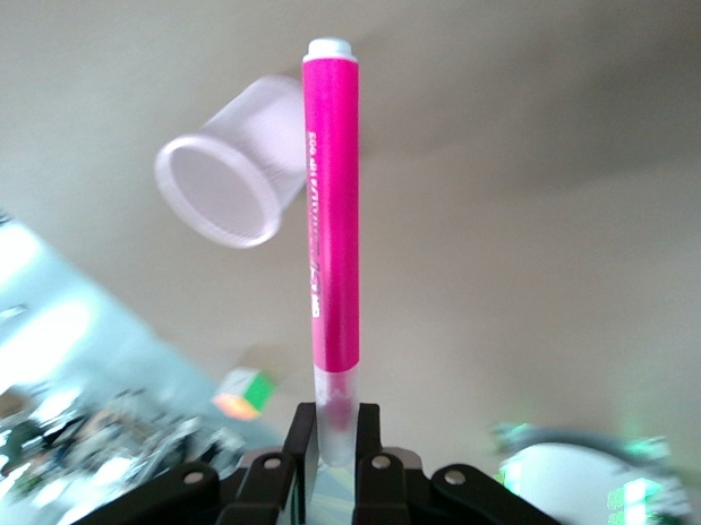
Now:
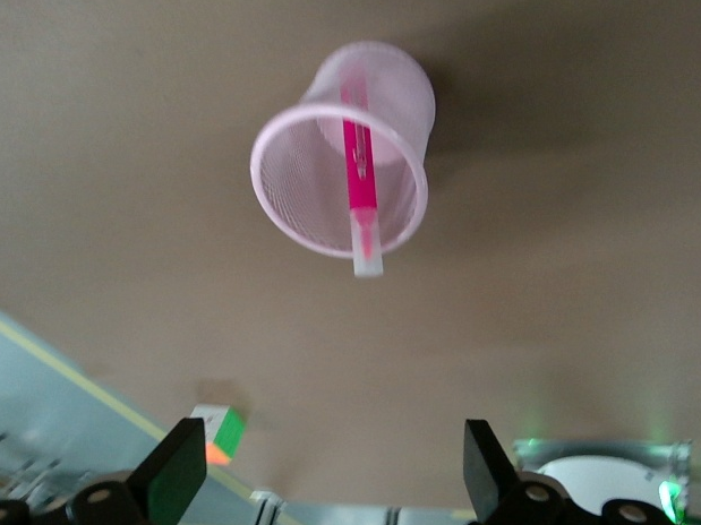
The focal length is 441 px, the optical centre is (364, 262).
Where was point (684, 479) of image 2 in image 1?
[673, 480]
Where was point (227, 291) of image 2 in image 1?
[233, 270]
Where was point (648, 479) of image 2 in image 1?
[621, 473]
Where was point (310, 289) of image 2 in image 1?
[290, 270]
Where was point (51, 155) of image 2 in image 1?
[101, 165]
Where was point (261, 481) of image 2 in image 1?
hidden
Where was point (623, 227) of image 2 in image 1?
[518, 222]
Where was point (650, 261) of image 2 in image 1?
[554, 254]
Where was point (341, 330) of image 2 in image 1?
hidden
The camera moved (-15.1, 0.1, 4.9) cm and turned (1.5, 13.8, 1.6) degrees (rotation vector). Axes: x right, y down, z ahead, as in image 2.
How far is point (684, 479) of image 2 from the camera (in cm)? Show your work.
In image 1: (673, 480)
Lens distortion: small
Without the rotation = (673, 480) rotated by (-1.5, -13.8, -1.6) degrees = (543, 460)
Shift in x = 543 - 684 = -141 px
Pixels from centre = 543 - 364 = 179 px
Depth = (focal length * move right - pixels from centre * move ahead) / shift = (441 * (-15.1) - 179 * 4.9) / (-141) = (-6659.1 - 877.1) / (-141) = -7536.2 / (-141) = 53.4 cm
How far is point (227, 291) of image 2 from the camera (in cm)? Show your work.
In image 1: (233, 270)
Lens distortion: small
Without the rotation = (233, 270) rotated by (-1.5, -13.8, -1.6) degrees = (106, 289)
Shift in x = 106 - 227 = -121 px
Pixels from centre = 106 - 364 = -258 px
Depth = (focal length * move right - pixels from centre * move ahead) / shift = (441 * (-15.1) - (-258) * 4.9) / (-121) = (-6659.1 - (-1264.2)) / (-121) = -5394.9 / (-121) = 44.6 cm
